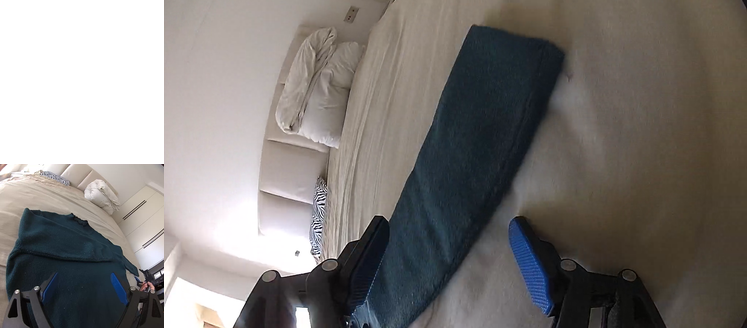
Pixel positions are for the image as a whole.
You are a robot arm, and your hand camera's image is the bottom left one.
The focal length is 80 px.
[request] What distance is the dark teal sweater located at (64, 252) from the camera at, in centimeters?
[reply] 19.8 cm
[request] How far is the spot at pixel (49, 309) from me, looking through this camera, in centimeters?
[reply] 9.4 cm
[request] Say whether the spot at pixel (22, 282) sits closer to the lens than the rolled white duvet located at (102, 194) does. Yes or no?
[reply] Yes
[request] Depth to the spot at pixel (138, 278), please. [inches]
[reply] 20.2 in
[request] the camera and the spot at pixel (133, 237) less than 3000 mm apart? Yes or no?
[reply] Yes
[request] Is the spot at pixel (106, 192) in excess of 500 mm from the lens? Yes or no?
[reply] Yes
